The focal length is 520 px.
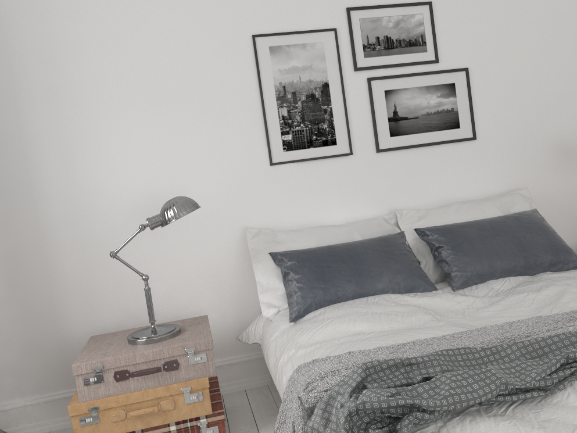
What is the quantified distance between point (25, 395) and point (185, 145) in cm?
173

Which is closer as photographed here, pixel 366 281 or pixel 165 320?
pixel 366 281

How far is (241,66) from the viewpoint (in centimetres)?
318

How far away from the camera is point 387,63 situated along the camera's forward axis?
3.36m

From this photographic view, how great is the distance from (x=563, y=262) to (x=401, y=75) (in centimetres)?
151

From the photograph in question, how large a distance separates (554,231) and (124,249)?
253 centimetres

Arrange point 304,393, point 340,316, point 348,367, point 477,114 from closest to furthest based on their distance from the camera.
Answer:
point 304,393
point 348,367
point 340,316
point 477,114

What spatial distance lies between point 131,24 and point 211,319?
184 cm

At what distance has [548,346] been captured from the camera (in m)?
1.71

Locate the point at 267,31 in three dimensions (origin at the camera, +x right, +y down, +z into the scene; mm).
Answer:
(-134, -1153, 3202)

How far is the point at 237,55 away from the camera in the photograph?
3172mm

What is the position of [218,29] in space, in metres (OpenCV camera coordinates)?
(-0.43, -1.14, 3.14)

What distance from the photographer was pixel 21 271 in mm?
2967

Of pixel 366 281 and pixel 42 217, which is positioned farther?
pixel 42 217

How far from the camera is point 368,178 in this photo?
133 inches

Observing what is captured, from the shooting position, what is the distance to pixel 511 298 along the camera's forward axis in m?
2.47

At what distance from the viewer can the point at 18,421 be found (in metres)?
2.98

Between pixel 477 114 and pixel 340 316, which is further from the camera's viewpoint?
pixel 477 114

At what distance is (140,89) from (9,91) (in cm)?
72

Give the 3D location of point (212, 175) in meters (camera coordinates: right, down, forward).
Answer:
(-0.46, -0.25, 3.17)

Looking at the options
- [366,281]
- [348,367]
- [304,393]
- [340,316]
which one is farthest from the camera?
[366,281]

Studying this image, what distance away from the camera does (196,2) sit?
3.11m

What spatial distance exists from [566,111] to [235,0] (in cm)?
241
